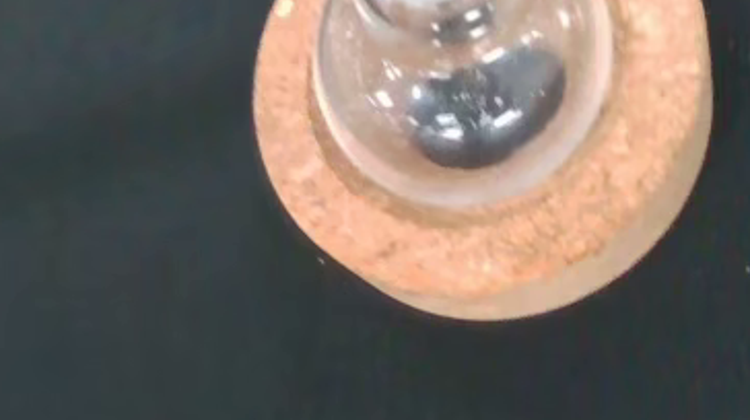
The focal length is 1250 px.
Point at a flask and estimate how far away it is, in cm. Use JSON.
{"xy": [452, 60], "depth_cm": 20.4}
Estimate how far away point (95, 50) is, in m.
0.282
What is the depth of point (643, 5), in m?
0.207
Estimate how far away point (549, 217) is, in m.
0.210
